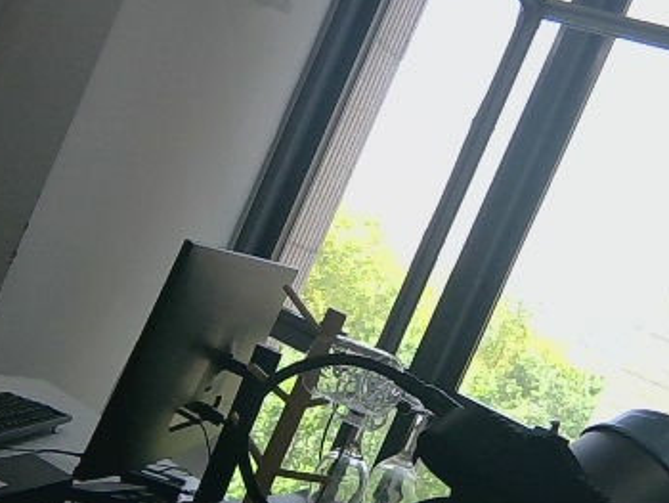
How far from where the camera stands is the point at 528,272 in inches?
114.81

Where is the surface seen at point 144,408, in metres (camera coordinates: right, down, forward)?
(-0.241, 0.199, 1.121)

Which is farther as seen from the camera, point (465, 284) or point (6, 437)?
point (465, 284)

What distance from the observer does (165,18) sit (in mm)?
2584

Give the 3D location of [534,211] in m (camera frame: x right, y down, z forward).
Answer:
(0.659, -0.132, 2.938)

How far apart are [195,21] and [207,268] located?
1.746 metres

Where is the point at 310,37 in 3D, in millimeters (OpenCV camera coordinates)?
(-86, -770, 3243)

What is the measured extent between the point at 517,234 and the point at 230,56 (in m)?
1.100

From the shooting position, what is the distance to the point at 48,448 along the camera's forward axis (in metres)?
1.476

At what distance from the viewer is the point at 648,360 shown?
8.792 feet

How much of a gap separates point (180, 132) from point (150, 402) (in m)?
1.796

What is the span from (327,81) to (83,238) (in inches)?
45.80

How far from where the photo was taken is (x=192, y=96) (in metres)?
2.805

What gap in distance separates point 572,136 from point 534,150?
13.0 centimetres

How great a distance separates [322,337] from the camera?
1027mm

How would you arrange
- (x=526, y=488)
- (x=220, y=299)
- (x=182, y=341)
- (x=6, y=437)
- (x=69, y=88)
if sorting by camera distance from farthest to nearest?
1. (x=69, y=88)
2. (x=6, y=437)
3. (x=220, y=299)
4. (x=182, y=341)
5. (x=526, y=488)

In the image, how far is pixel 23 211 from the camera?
7.951 ft

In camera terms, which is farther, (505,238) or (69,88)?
(505,238)

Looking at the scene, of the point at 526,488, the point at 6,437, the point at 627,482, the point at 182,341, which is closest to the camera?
the point at 526,488

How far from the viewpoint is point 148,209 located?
2819 mm

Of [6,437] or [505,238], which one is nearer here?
[6,437]

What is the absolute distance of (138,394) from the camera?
3.560ft

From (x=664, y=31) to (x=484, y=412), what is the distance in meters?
1.216
